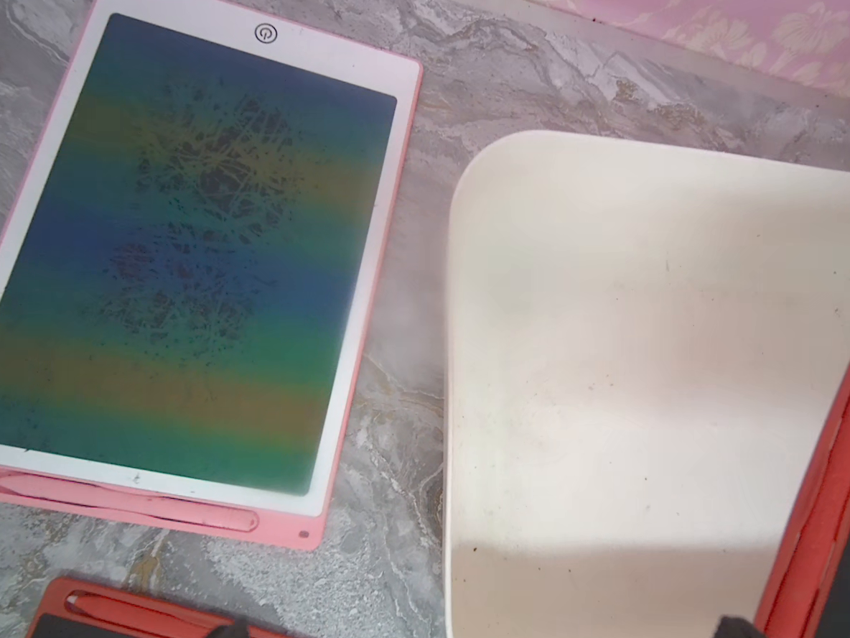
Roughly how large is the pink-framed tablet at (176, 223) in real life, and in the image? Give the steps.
True size ≈ 28.5 cm
Edges: (112, 519), (224, 2)
Size in the image = √((224 − 112)² + (519 − 2)²) = 529 px
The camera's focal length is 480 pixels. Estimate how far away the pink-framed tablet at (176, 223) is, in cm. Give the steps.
Distance = focal length × true size ÷ size in the image = 480 × 28.5 ÷ 529 = 25.9 cm
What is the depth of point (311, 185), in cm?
28.5
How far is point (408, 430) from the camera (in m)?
0.275
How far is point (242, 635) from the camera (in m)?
0.094
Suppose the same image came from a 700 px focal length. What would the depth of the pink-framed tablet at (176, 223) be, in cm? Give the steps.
Distance = focal length × true size ÷ size in the image = 700 × 28.5 ÷ 529 = 37.7 cm
